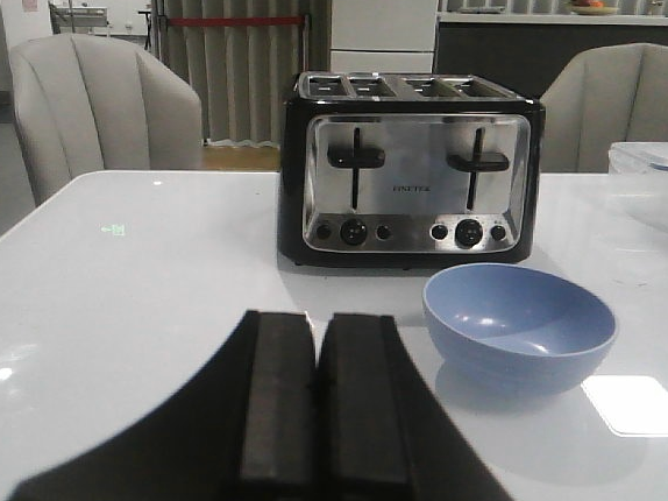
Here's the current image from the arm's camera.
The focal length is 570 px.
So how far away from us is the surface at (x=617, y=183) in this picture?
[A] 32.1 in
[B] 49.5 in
A
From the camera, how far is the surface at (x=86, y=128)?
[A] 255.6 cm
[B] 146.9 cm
B
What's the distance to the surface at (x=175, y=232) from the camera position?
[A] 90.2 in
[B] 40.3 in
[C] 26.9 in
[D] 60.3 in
C
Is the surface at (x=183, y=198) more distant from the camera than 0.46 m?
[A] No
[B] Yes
B
